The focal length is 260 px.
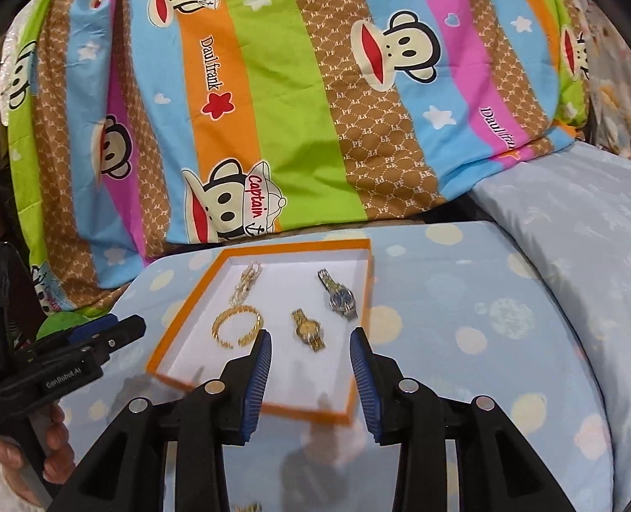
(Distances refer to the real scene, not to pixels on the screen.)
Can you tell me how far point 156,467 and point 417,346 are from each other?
0.215 metres

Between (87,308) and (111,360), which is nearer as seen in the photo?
(111,360)

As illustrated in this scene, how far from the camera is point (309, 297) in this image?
0.961 feet

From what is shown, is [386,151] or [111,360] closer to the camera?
[111,360]

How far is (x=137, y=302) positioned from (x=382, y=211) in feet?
1.480

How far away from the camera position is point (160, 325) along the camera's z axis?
30.9 centimetres

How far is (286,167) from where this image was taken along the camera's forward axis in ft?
1.535

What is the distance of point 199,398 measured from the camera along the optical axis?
0.065 meters

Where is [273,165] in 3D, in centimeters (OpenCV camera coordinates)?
(-7.8, -17.0, 46.8)

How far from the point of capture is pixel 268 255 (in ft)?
1.160

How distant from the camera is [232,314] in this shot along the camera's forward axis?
29.6cm

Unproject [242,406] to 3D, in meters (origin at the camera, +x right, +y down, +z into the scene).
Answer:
(-0.022, 0.045, 0.068)

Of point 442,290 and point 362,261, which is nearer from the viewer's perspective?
point 442,290

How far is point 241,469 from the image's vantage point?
0.485 ft

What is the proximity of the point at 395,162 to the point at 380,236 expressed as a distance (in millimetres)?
148

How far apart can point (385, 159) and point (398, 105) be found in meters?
0.121

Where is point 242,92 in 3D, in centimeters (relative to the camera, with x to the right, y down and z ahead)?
(-14.9, -34.4, 45.5)

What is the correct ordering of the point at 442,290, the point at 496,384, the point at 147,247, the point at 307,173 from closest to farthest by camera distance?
the point at 496,384
the point at 442,290
the point at 307,173
the point at 147,247

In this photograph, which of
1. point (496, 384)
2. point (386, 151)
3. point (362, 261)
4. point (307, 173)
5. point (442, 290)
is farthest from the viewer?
point (307, 173)

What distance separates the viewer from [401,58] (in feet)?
1.337

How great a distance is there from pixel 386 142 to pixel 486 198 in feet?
0.661

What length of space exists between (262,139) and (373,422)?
1.631ft

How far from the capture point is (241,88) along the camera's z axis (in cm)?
45.3
